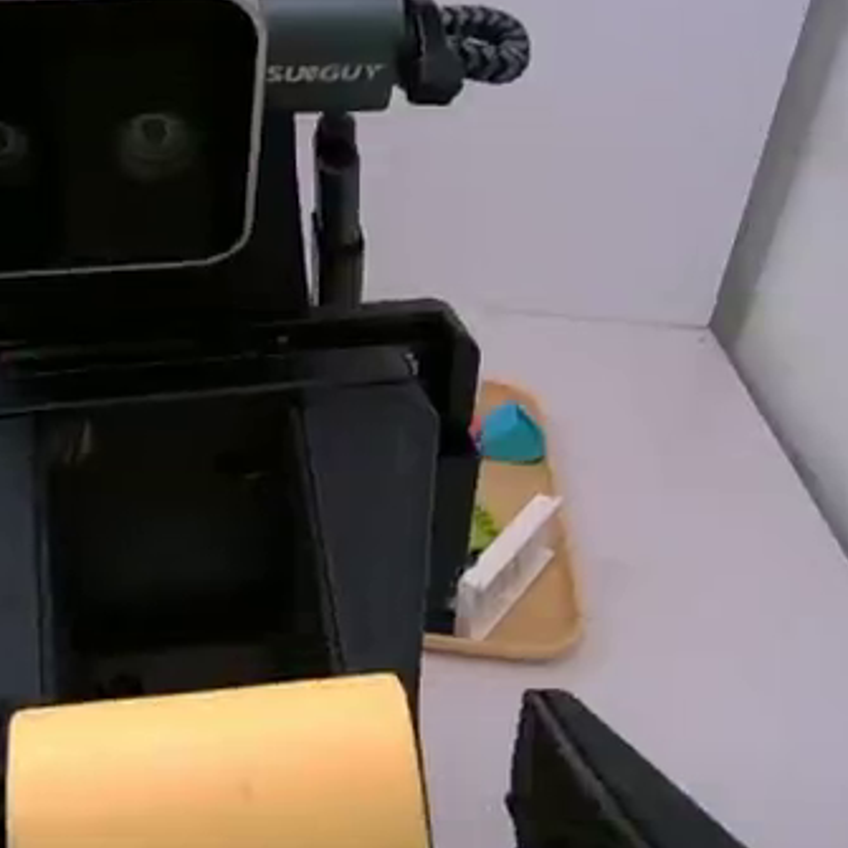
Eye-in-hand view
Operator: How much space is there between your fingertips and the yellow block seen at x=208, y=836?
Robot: approx 20 millimeters
